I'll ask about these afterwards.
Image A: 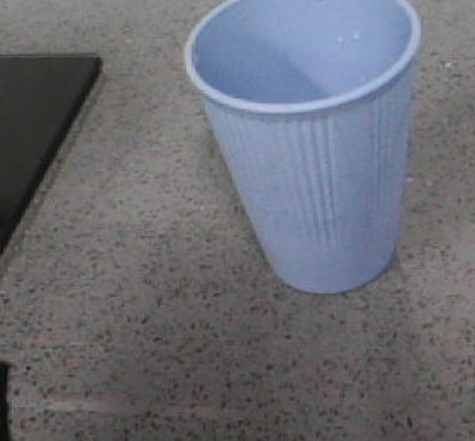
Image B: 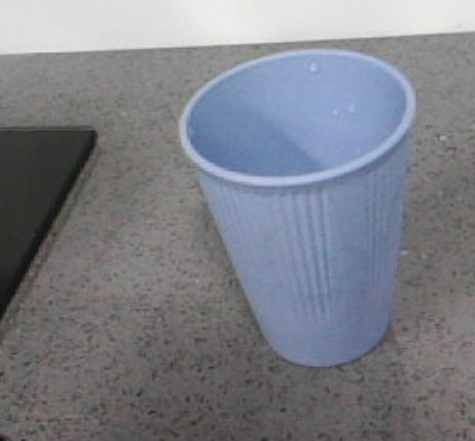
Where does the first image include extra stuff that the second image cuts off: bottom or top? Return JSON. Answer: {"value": "bottom"}
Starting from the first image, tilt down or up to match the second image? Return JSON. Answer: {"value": "up"}
